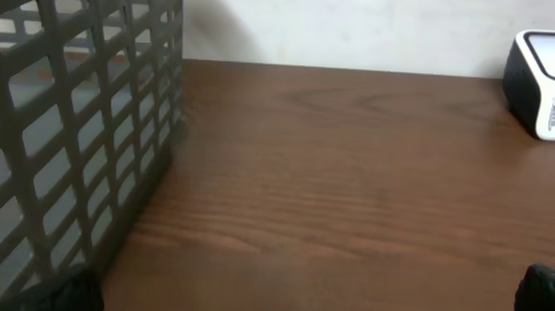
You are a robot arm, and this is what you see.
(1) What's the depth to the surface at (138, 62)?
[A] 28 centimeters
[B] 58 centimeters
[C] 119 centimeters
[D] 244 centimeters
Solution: A
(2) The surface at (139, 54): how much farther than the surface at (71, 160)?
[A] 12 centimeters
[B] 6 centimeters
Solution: B
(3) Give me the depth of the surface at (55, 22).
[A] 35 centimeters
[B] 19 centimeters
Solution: B
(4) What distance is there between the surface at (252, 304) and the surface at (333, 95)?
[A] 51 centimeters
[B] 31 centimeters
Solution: B
